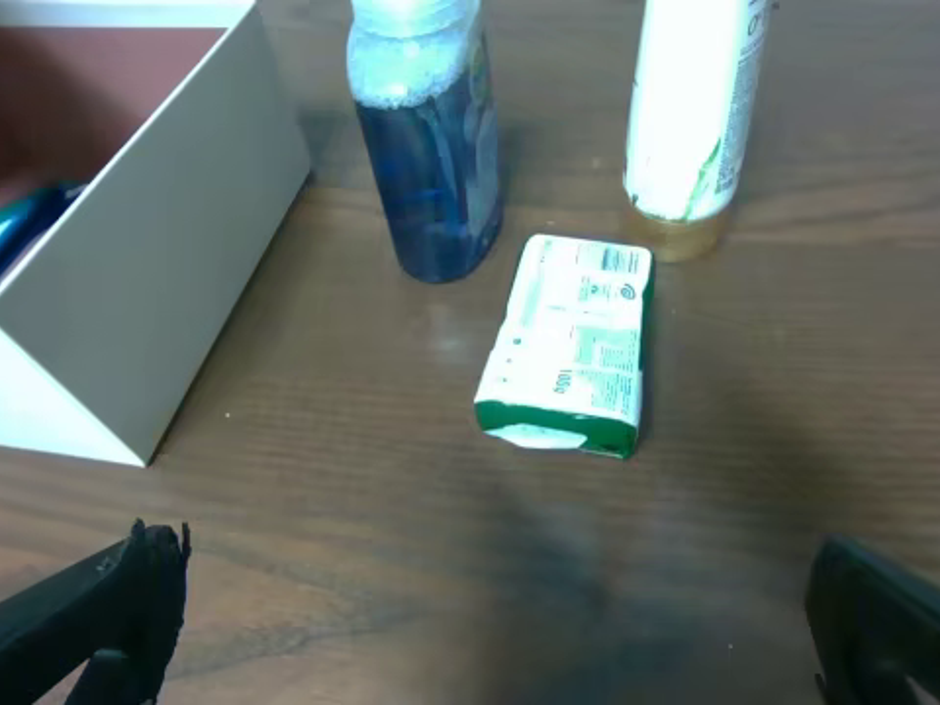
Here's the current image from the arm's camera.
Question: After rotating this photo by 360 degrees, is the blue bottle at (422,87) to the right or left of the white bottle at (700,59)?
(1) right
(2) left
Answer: (2) left

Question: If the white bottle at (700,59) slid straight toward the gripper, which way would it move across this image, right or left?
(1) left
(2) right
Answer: (1) left

